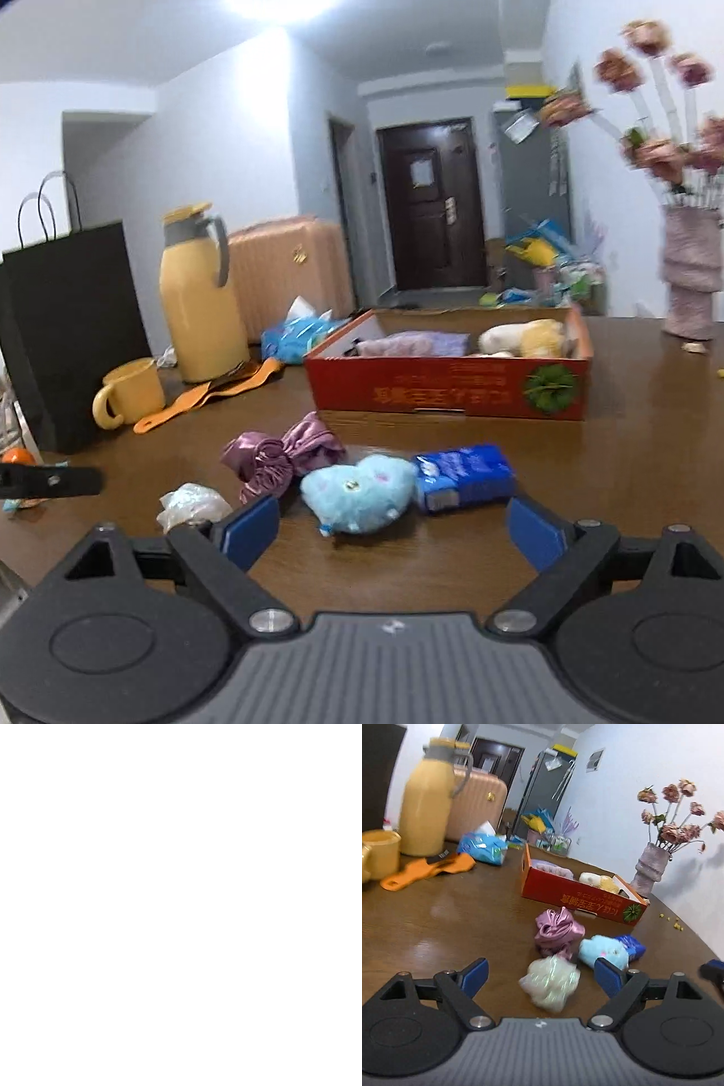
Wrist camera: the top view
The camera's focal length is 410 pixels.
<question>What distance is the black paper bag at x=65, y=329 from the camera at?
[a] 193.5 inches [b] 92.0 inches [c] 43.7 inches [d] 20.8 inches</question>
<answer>d</answer>
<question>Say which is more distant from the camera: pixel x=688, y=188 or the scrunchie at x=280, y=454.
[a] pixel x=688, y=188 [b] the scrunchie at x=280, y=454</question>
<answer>a</answer>
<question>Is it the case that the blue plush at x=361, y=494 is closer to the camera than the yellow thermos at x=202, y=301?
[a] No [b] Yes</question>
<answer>b</answer>
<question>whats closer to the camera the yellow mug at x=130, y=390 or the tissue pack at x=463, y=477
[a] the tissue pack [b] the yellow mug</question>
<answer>a</answer>
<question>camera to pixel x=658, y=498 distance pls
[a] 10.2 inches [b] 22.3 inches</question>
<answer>a</answer>
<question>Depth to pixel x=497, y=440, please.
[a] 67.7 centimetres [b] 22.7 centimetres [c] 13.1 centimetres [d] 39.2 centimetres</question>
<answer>d</answer>
